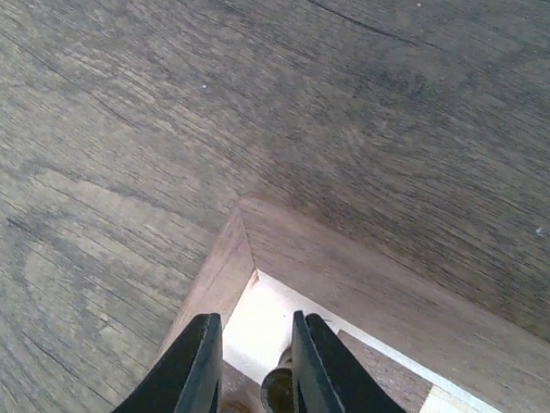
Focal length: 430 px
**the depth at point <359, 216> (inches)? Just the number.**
6.5

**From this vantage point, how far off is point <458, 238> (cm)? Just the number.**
15.6

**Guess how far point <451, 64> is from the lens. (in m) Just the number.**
0.163

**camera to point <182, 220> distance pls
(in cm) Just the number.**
18.3

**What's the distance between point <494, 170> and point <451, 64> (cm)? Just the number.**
4.3

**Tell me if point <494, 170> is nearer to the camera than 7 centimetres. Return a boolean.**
false

